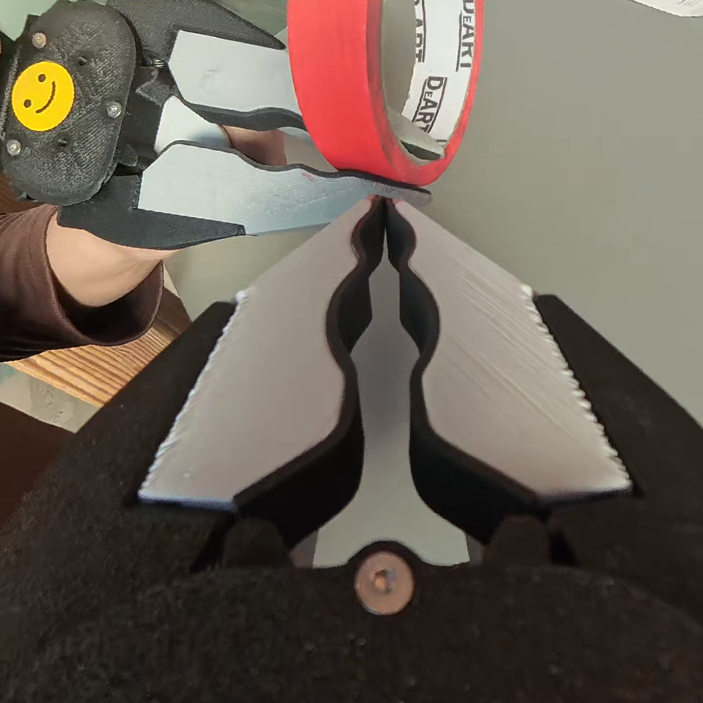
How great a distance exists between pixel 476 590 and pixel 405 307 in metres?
0.067

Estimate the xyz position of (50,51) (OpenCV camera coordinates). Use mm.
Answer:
(-108, -110, 176)

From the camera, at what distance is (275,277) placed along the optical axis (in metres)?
0.103

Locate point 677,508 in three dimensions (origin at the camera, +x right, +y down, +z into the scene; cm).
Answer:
(4.0, 1.8, 6.5)

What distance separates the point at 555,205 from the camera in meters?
0.274

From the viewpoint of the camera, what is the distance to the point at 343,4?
0.384 feet

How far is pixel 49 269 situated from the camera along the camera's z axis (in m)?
0.291

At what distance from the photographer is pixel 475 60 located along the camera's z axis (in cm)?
18.8

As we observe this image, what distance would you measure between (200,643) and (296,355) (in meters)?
0.041

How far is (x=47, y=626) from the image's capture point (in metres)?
0.061

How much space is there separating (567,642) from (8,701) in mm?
49

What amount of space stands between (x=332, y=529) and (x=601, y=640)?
21.0 cm

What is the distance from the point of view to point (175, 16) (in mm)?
167

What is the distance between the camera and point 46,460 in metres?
0.269

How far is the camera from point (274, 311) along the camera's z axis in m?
0.095

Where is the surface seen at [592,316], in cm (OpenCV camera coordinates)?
(11.6, -1.9, 23.8)
